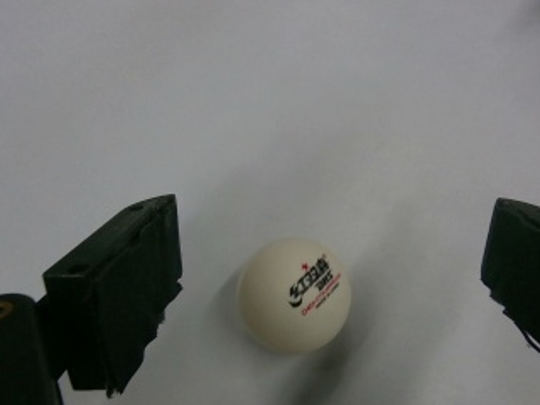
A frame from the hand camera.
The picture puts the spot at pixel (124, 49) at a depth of 21.9 centimeters.
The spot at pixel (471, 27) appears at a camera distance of 21.2 centimeters.
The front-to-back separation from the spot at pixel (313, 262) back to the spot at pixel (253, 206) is 5.3 centimeters.
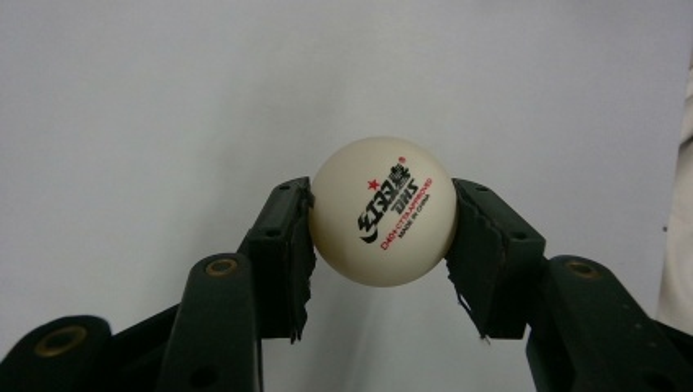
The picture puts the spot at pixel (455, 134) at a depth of 18.3 centimeters.
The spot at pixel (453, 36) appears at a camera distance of 19.4 centimeters.
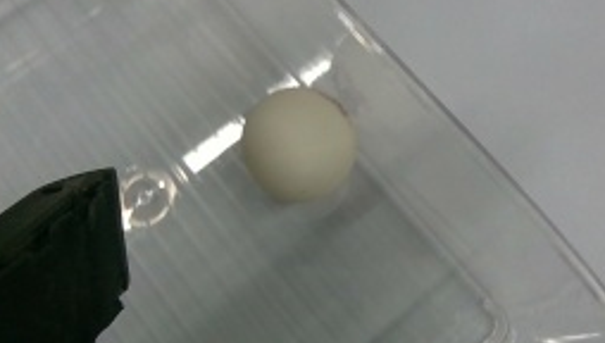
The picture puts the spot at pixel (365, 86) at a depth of 21.3 centimeters.
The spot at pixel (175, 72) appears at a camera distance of 21.7 centimeters.
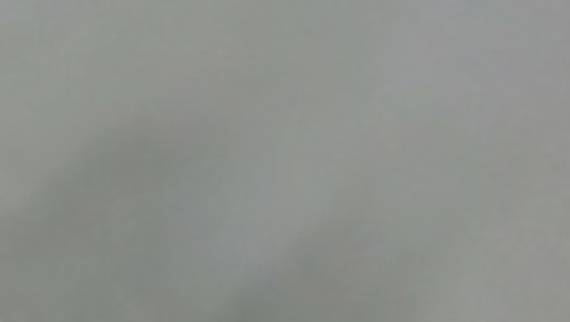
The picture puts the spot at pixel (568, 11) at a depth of 30.5 centimeters.
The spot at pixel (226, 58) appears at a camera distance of 27.6 centimeters.
